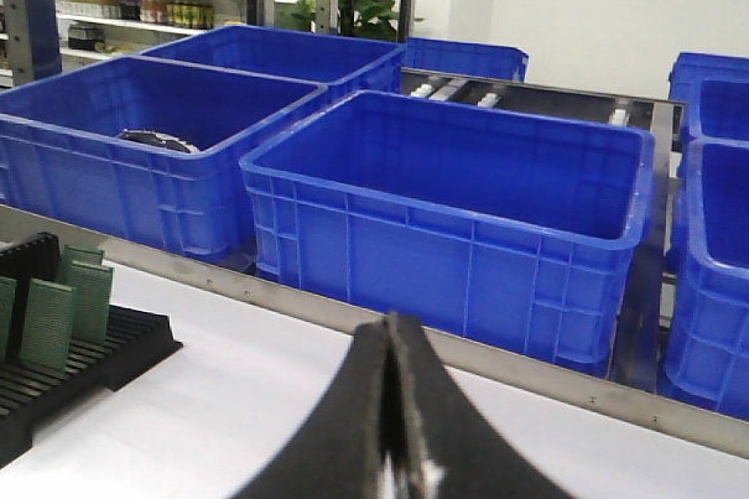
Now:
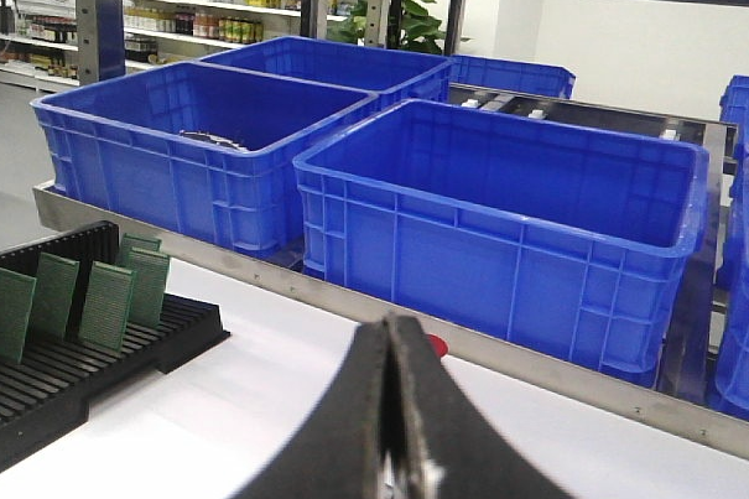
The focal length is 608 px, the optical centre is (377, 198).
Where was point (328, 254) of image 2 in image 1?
[281, 256]
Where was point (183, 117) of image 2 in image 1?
[127, 114]
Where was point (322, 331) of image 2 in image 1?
[279, 336]
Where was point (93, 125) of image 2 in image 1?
[28, 129]
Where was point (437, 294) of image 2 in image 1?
[393, 292]
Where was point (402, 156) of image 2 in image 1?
[355, 149]
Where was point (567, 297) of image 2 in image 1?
[520, 292]
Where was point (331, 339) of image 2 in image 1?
[289, 345]
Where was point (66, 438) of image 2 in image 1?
[9, 469]
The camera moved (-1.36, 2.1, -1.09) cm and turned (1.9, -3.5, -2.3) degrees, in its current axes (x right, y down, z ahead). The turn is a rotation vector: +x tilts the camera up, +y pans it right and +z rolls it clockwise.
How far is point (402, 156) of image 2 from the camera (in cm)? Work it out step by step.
Match in image 1: (355, 149)
Lens distortion: small
Corrected for the turn = (355, 149) rotated by (-1.9, 3.5, 2.3) degrees = (394, 169)
Shift in y = 169 - 156 = 13 px
Pixels from centre = 169 - 198 = -29 px
Depth = (focal length * move down - pixels from centre * move ahead) / shift = (608 * 2.1 - (-29) * (-1.09)) / 13 = (1276.8 - 31.61) / 13 = 1245.19 / 13 = 95.8 cm
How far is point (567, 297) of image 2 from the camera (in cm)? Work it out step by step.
Match in image 1: (520, 292)
Lens distortion: small
Corrected for the turn = (520, 292) rotated by (-1.9, 3.5, 2.3) degrees = (556, 321)
Shift in y = 321 - 297 = 24 px
Pixels from centre = 321 - 198 = 123 px
Depth = (focal length * move down - pixels from centre * move ahead) / shift = (608 * 2.1 - 123 * (-1.09)) / 24 = (1276.8 - (-134.07)) / 24 = 1410.87 / 24 = 58.8 cm
